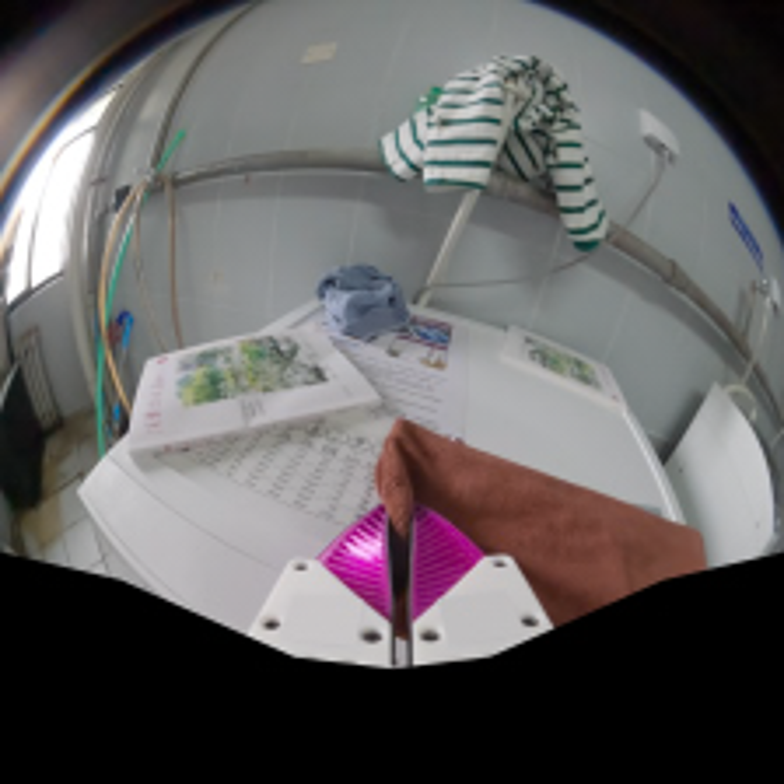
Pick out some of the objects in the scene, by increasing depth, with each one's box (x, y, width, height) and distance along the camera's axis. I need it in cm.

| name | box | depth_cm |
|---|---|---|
| white book | [130, 329, 252, 126] | 29.0 |
| blue cloth | [318, 266, 92, 74] | 43.3 |
| white book | [500, 326, 126, 80] | 48.1 |

